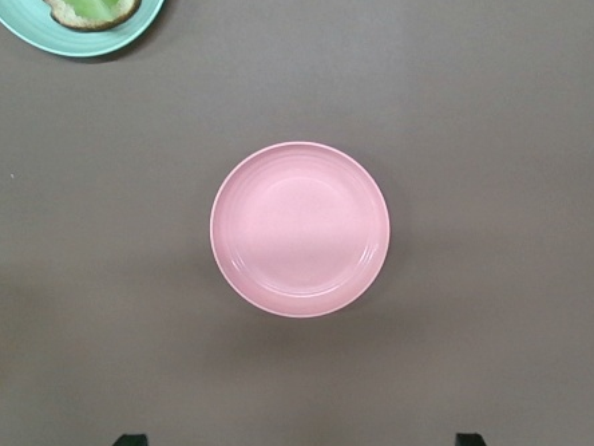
Report the point-to-point distance between the pink plate at (300, 229) and the point at (526, 249). Give it in meters. A rough figure will do.
Answer: 0.27
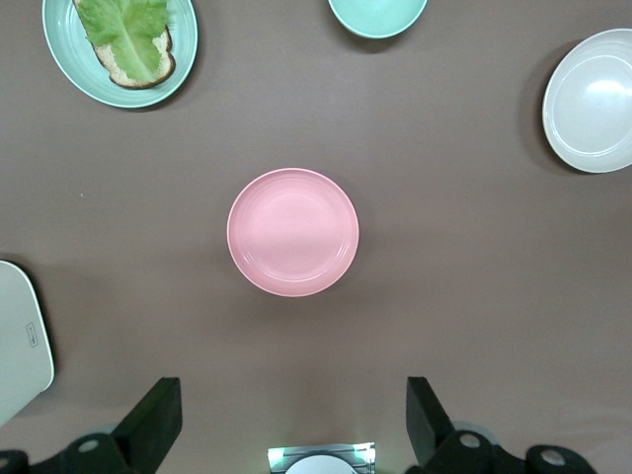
Report the point-to-point distance between the point at (366, 182) and the point at (203, 447). Give it in meters. A rough figure will do.
Answer: 0.55
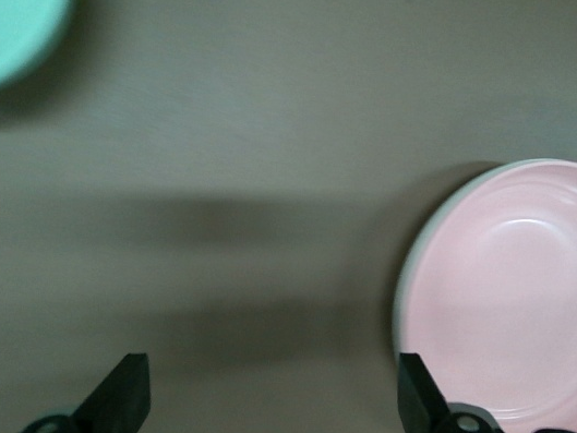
Report the point-to-point distance between the beige plate at (407, 276) and the point at (461, 136). Give it in meters. A rough figure will do.
Answer: 0.10
